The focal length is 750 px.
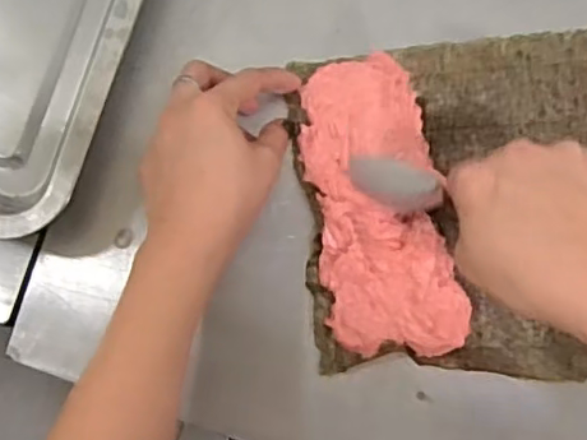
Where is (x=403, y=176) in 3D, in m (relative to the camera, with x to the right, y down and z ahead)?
(0.061, -0.025, 0.463)

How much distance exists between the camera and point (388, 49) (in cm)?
48.2

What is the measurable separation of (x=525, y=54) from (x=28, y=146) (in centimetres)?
30.5

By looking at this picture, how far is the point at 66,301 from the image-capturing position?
43.8 centimetres

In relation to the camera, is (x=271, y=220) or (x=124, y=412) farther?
(x=271, y=220)

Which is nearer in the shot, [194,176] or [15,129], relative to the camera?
[194,176]

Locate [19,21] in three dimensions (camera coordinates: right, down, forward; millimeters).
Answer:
(-178, -130, 469)

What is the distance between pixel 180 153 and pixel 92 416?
146 mm

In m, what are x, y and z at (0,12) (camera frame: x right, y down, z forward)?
(-0.192, -0.137, 0.470)

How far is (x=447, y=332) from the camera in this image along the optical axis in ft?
1.468

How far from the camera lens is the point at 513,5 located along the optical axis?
499 millimetres

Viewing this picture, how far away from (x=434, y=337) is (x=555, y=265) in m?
0.124

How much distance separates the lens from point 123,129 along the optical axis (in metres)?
0.470

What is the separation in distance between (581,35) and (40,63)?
1.069 feet

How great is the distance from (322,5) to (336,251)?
6.31 inches

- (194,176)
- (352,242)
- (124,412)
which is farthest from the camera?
(352,242)

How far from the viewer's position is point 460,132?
482 mm

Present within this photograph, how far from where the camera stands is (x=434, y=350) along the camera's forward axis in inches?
17.56

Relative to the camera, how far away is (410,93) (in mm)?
466

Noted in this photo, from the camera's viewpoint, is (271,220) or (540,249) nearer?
(540,249)

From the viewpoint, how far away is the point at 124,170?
18.34 inches

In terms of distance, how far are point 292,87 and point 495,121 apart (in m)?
0.123

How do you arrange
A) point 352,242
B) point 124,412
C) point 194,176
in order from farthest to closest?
point 352,242 → point 194,176 → point 124,412
